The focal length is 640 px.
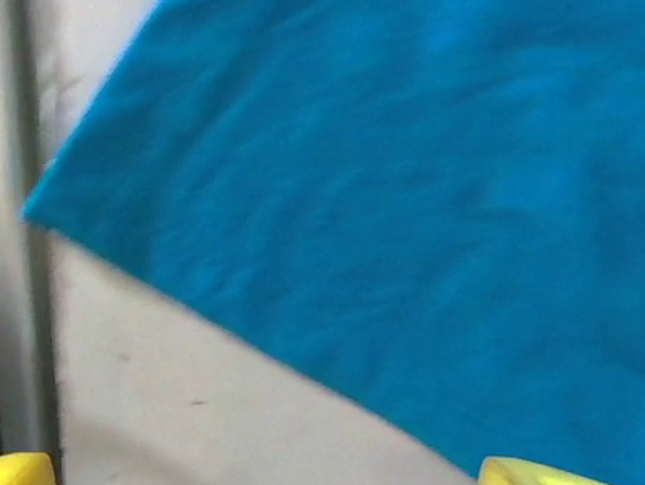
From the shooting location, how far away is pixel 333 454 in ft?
0.56

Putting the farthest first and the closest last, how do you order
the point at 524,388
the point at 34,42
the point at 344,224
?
1. the point at 524,388
2. the point at 344,224
3. the point at 34,42

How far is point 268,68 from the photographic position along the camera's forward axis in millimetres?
130

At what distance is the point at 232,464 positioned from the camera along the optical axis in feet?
0.55

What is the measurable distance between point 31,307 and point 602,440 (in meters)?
0.15

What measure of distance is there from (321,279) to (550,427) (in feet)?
0.26

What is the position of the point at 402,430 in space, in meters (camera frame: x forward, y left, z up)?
(0.170, -0.021, -0.050)

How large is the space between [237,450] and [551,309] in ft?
0.29

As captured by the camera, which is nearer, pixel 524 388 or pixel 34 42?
pixel 34 42

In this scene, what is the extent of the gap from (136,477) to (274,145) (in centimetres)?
9.5

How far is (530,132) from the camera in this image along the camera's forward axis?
14.5 cm

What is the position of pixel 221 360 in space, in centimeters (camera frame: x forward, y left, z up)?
(15.4, 2.5, -2.9)

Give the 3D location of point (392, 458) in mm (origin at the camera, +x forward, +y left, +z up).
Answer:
(174, -19, -59)

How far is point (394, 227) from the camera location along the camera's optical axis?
148 millimetres

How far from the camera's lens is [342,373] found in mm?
160

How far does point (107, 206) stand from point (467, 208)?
0.08 m

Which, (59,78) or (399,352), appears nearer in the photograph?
(59,78)

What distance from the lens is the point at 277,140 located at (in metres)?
0.14

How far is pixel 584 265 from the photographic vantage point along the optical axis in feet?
0.53

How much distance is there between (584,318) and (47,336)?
0.13 metres

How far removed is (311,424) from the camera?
6.52 inches

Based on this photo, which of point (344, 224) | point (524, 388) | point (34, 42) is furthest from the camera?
point (524, 388)

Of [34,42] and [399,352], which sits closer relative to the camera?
[34,42]
